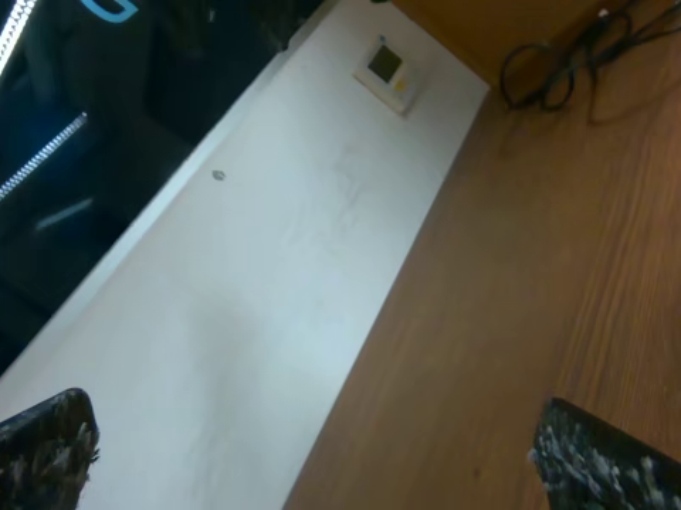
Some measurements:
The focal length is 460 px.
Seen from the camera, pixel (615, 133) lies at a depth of 20.1 inches.
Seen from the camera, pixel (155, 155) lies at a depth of 83.9 inches.
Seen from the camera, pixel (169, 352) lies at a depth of 23.6 inches.
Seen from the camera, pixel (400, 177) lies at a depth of 33.6 inches.
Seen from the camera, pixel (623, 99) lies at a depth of 21.3 inches.
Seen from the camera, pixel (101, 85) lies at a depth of 81.6 inches.
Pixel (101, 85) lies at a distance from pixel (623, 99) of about 85.9 inches.
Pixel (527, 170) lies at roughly 25.0 inches from the camera.
